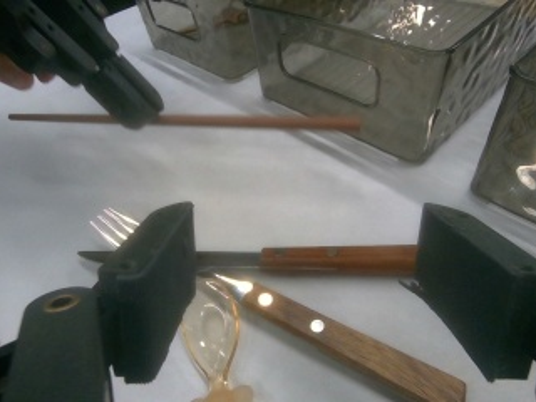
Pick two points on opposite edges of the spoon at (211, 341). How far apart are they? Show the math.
Actual span ≈ 2.5 cm
Edges: (187, 346), (238, 337)
Span in the image = √((238 − 187)² + (346 − 337)²) = 52 px
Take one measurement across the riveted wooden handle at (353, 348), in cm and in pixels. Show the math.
Actual span ≈ 1.4 cm
Edges: (346, 364), (361, 334)
Span in the image = √((361 − 346)² + (364 − 334)²) = 34 px
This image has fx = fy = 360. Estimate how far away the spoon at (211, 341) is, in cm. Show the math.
Depth = focal length × actual span ÷ span in the image = 360 × 2.5 ÷ 52 = 17.3 cm
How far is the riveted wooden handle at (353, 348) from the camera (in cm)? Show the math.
Depth = focal length × actual span ÷ span in the image = 360 × 1.4 ÷ 34 = 14.8 cm
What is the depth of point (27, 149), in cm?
30.4
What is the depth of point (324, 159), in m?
0.249
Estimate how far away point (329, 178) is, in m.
0.237
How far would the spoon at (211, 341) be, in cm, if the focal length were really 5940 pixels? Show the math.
Depth = focal length × actual span ÷ span in the image = 5940 × 2.5 ÷ 52 = 285.6 cm
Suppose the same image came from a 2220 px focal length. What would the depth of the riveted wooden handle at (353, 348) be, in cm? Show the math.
Depth = focal length × actual span ÷ span in the image = 2220 × 1.4 ÷ 34 = 91.4 cm
